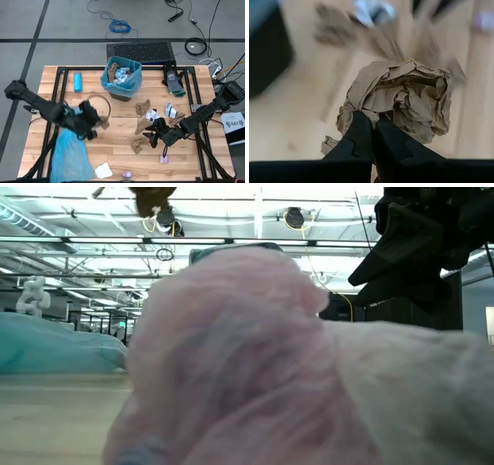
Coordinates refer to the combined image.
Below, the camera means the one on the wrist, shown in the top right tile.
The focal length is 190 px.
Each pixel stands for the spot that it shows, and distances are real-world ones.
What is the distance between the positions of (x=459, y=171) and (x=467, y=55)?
0.419 m

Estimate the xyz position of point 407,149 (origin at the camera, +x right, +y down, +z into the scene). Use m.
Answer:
(0.012, 0.020, 0.066)

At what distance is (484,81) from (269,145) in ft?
1.358

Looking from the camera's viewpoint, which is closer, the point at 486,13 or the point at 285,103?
the point at 285,103

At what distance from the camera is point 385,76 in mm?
122

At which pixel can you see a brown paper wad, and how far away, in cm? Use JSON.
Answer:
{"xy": [403, 99], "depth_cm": 12.9}

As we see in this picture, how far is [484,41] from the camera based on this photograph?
0.421 metres

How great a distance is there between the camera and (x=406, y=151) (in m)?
0.064

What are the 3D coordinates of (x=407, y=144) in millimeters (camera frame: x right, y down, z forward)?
(13, 19, 69)

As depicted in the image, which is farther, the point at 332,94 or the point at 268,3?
the point at 332,94

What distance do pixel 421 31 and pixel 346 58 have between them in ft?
0.578

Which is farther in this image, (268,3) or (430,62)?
(430,62)

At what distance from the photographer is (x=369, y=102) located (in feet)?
0.390

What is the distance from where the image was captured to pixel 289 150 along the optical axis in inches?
12.19

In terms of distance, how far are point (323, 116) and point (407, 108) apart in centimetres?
23.7

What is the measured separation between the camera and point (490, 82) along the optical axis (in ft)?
1.255

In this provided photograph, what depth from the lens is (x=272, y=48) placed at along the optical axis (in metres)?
0.289

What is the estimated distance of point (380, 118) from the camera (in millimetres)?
98
